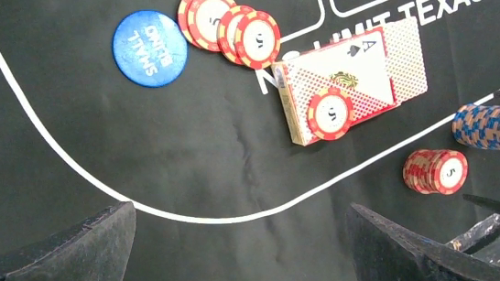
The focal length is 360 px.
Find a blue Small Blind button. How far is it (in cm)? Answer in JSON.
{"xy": [149, 47], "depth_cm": 23.8}
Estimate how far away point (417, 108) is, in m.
0.329
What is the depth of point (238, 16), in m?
0.247
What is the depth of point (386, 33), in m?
0.280
